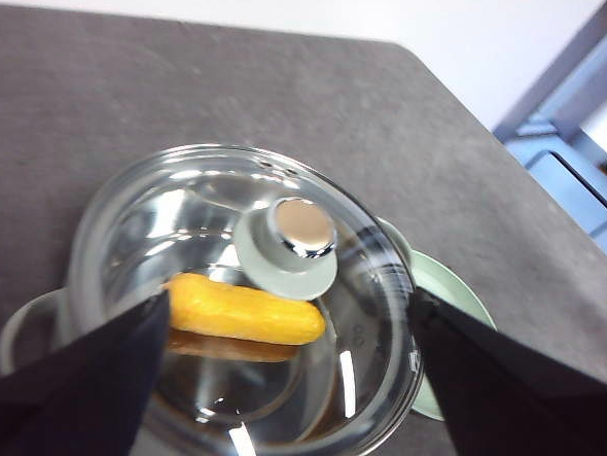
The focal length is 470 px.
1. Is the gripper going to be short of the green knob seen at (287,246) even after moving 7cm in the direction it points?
Yes.
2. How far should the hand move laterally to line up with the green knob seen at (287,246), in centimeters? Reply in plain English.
It's 0.2cm left.
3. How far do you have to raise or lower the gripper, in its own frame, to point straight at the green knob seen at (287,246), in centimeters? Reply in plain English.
It's 4.0cm down.
